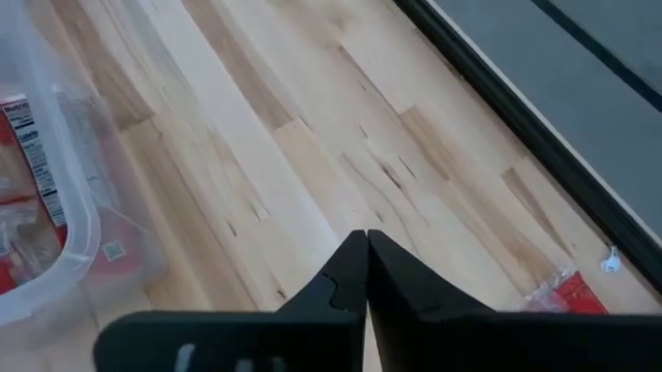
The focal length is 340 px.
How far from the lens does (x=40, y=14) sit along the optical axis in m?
0.398

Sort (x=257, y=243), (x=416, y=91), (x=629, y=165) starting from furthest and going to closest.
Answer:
(x=629, y=165), (x=416, y=91), (x=257, y=243)

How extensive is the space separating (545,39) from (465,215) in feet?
5.206

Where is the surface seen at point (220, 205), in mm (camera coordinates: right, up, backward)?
(-114, -19, -328)

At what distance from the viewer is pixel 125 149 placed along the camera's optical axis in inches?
13.55

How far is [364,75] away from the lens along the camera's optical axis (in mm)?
386

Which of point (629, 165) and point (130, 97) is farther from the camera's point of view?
point (629, 165)

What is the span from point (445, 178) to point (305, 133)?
0.154m

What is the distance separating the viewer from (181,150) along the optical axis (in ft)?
1.135

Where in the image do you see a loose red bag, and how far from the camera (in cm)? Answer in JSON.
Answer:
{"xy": [564, 295], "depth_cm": 30.5}

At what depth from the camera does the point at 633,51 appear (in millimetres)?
1473

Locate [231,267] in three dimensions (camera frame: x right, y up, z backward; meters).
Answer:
(-0.098, -0.075, -0.308)

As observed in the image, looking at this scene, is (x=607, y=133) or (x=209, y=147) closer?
(x=209, y=147)

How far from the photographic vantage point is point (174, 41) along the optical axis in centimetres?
39.2

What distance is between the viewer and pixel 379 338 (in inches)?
3.37

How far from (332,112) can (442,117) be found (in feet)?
0.401

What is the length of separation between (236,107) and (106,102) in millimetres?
144

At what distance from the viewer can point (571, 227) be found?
332 mm
